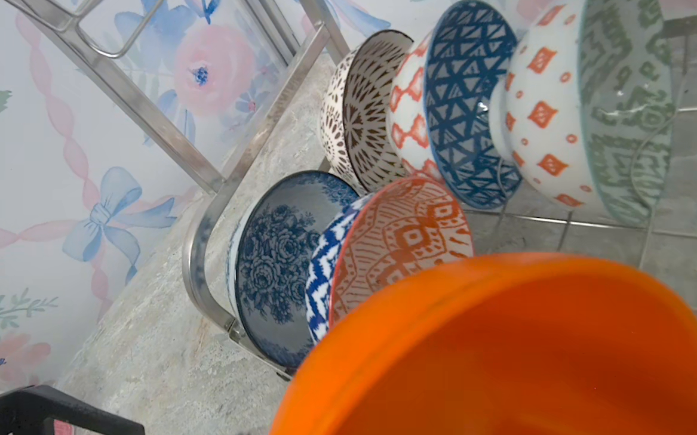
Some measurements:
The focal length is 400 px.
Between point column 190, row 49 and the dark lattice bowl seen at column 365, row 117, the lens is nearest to the dark lattice bowl seen at column 365, row 117.
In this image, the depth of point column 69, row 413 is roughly 193mm.
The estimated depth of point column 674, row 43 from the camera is 272mm.
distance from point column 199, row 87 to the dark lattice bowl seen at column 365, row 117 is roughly 424mm
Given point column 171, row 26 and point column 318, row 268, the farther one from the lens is point column 171, row 26.
